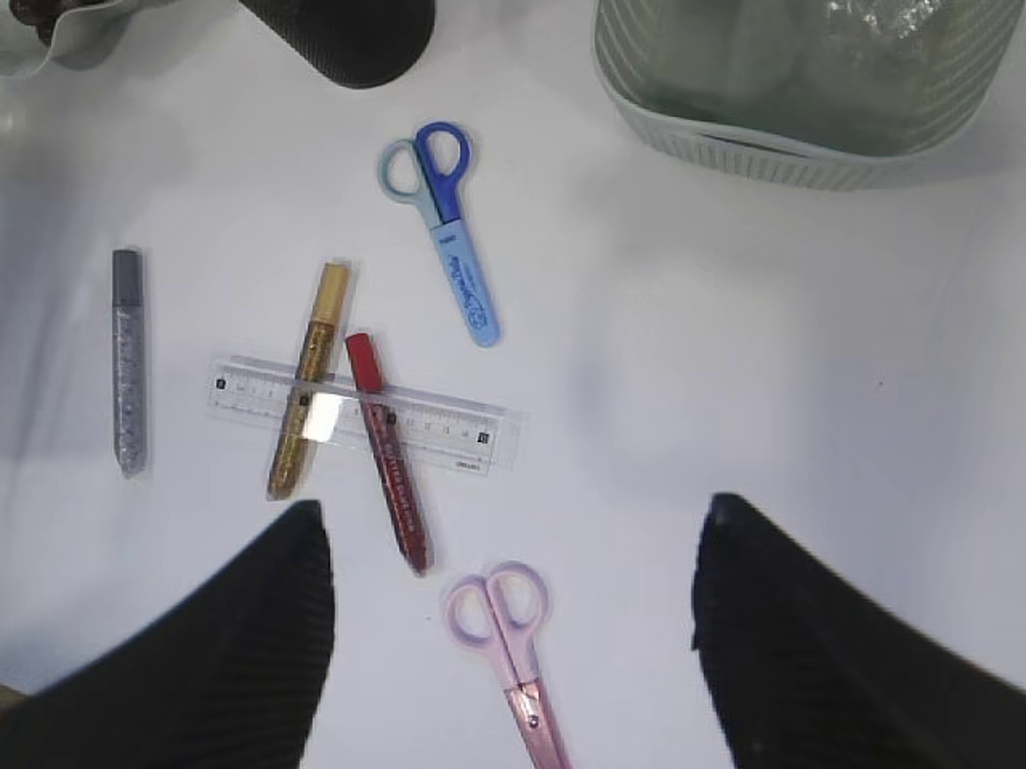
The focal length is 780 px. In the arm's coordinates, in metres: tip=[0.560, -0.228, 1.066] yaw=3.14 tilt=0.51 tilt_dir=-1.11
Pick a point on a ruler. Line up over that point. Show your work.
Ruler: pixel (353, 415)
Going straight down, the gripper lands at: (632, 416)
Gap right in the picture ≈ -0.147 m
Gap up in the picture ≈ -0.001 m
Picture right, in the arm's axes = (cos(yaw), sin(yaw)) = (cos(3.14), sin(3.14)) = (-1.000, 0.002)
Picture up, in the arm's axes = (-sin(yaw), cos(yaw)) = (-0.002, -1.000)
Move = gap right × picture right + gap up × picture up = -0.147 × (-1.000, 0.002) + (-0.001) × (-0.002, -1.000) = (0.147, 0.001) m
New position = tip + move = (0.560, -0.228) + (0.147, 0.001) = (0.707, -0.227) m
Distance to move = √(0.147² + 0.001²) = 0.147 m
Lined up before the move (within 0.02 m)? 0.147 ≥ 0.02, so no
